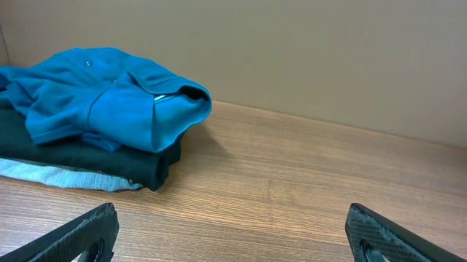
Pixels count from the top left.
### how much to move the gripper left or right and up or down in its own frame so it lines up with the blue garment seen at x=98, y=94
left 18 cm; down 2 cm

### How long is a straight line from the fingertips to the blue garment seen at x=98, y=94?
~29 cm

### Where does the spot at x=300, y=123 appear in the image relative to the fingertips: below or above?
above

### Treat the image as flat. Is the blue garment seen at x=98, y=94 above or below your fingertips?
above

